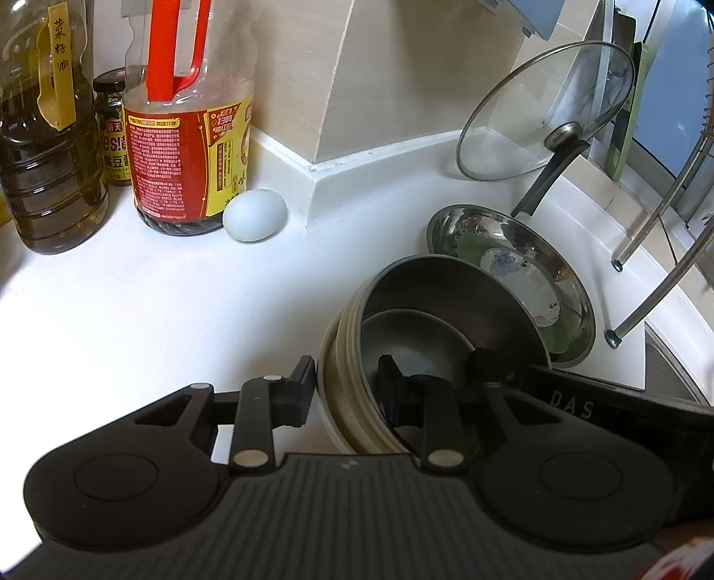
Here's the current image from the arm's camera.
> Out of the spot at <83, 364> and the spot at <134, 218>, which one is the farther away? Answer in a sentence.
The spot at <134, 218> is farther.
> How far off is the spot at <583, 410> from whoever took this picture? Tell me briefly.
About 9.7 cm from the camera.
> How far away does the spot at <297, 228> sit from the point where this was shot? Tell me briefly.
Depth: 31.2 cm.
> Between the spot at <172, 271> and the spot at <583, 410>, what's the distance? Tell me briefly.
~28.3 cm
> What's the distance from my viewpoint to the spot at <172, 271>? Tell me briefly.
Maybe 24.6 cm.
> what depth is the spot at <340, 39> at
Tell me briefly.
Roughly 20.2 cm.
